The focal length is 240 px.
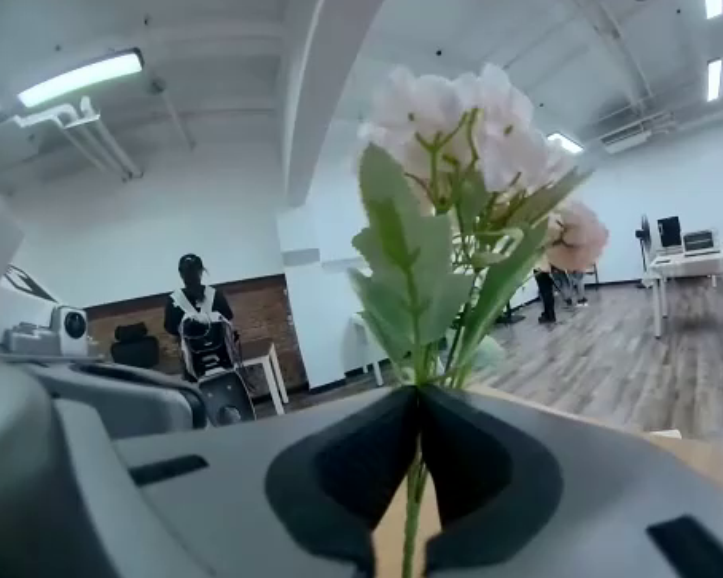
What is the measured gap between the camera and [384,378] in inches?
107.77

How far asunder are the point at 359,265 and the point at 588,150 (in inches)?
199.47

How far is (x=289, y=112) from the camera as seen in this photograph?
1451mm

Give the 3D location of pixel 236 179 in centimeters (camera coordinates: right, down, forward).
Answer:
(-148.5, -121.8, 257.5)

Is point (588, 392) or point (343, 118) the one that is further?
point (343, 118)

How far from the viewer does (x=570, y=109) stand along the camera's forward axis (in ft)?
7.487

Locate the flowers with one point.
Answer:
(453, 144)

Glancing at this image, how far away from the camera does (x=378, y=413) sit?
0.074 metres

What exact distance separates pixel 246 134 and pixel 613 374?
14.398ft

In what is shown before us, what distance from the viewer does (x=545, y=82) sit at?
6.225ft

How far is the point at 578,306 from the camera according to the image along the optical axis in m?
2.929

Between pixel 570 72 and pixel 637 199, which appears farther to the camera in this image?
pixel 637 199

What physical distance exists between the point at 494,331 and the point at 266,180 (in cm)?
366.6

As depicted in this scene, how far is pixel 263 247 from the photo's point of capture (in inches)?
106.56

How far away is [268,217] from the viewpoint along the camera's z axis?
2705mm

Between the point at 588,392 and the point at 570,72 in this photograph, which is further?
the point at 570,72

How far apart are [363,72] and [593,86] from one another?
3292 millimetres

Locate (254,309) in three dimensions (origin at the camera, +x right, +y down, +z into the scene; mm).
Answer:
(-1212, 237, 2714)
